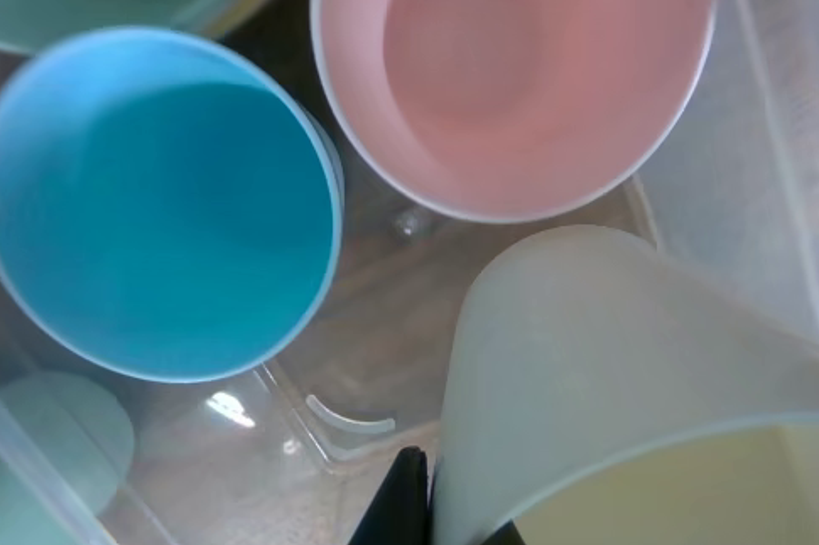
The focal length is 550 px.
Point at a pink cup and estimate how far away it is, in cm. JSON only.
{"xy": [510, 80], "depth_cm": 18.9}
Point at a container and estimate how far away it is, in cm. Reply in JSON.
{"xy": [265, 442], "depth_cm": 23.7}
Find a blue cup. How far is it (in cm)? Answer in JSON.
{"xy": [157, 184], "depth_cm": 17.2}
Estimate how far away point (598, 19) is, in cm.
17.1
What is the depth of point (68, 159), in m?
0.133
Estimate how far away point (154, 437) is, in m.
0.237
